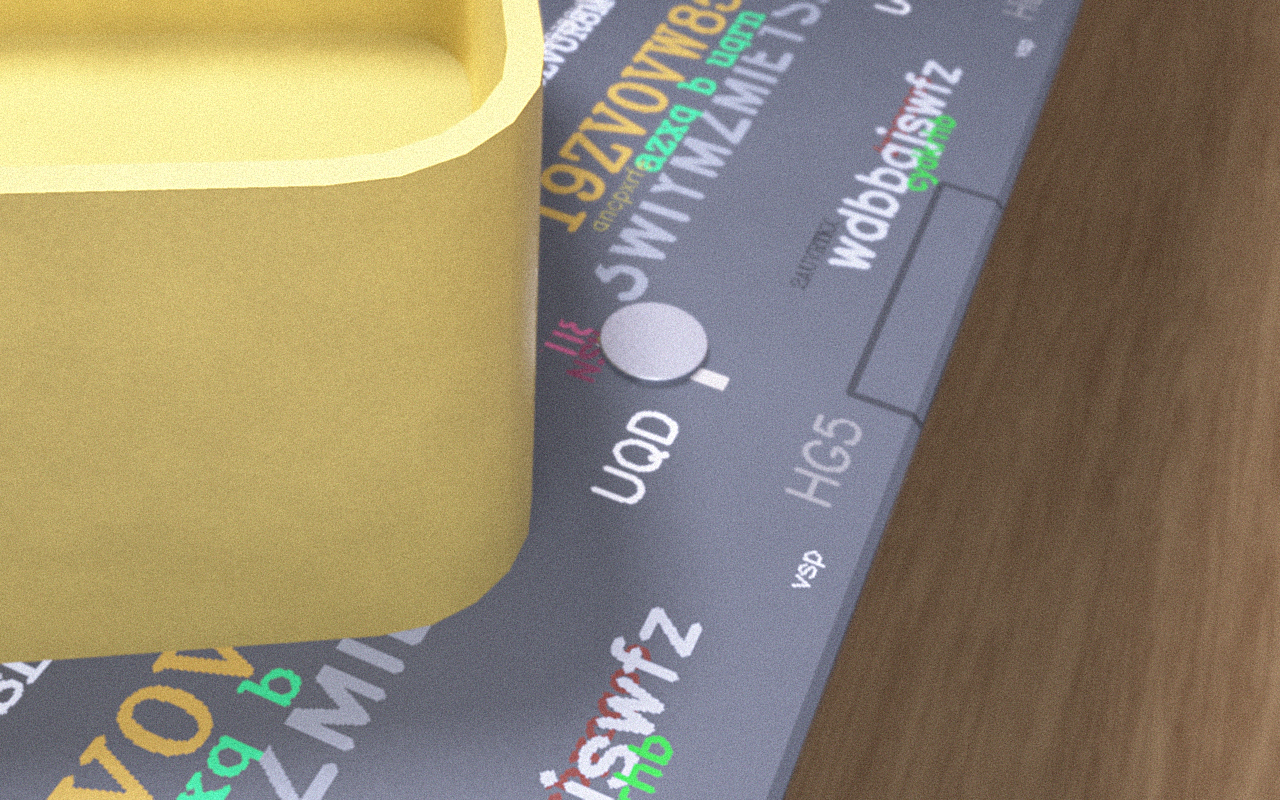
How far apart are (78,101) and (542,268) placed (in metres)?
0.105

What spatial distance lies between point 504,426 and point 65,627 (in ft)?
0.222

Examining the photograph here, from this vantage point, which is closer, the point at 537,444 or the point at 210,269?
the point at 210,269

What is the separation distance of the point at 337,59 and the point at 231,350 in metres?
0.157

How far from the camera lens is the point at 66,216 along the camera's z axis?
0.442 feet

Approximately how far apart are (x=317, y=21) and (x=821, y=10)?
0.120 meters

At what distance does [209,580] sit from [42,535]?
22mm

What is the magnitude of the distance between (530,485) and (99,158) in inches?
4.75

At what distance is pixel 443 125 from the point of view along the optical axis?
0.278 metres

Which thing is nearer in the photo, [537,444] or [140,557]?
[140,557]

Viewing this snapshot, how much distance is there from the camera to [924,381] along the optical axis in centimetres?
24.3

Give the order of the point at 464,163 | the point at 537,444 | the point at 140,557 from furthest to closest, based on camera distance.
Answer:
the point at 537,444
the point at 140,557
the point at 464,163

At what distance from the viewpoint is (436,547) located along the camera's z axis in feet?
0.614

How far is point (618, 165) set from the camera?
278 mm

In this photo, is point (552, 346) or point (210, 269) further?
point (552, 346)

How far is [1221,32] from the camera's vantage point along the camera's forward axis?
5.064ft

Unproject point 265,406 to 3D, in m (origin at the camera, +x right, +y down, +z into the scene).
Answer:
(-0.044, 0.001, 0.159)

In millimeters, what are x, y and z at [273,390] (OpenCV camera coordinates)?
(-43, -1, 157)

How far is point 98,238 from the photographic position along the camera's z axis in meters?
0.137

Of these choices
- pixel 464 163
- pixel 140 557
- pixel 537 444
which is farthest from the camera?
pixel 537 444

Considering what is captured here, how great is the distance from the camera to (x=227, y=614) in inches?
7.44

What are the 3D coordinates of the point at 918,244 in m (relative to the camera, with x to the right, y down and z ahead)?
(0.056, -0.031, 0.269)

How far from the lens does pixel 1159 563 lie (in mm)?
1013
